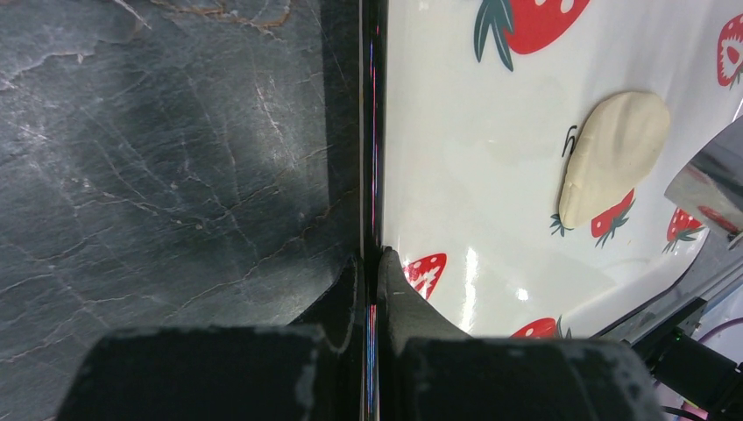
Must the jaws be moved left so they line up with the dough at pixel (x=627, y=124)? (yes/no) No
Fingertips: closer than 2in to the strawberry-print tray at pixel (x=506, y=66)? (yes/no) No
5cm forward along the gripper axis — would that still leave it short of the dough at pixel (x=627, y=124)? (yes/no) Yes
